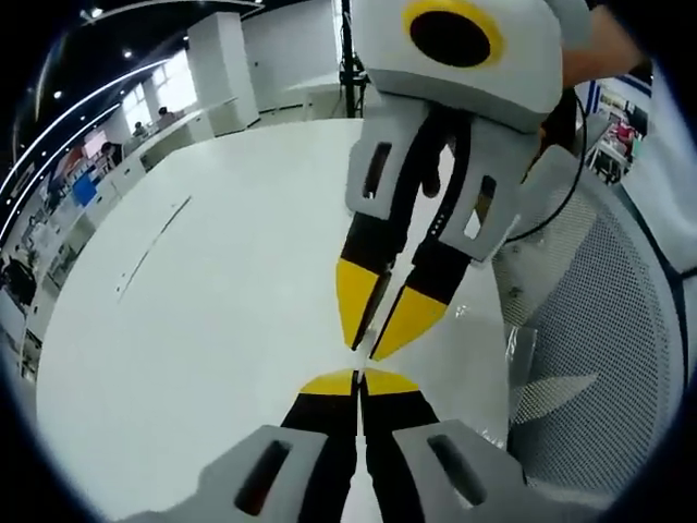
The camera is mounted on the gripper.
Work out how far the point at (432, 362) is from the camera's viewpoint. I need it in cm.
18.7 centimeters
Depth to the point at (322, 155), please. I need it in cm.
46.2 centimeters
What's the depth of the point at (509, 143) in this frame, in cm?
6.8 centimeters
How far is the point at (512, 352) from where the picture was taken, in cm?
17.9 centimeters
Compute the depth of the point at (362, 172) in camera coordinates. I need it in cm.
10.0 centimeters
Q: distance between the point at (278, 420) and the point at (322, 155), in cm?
48.0 centimeters
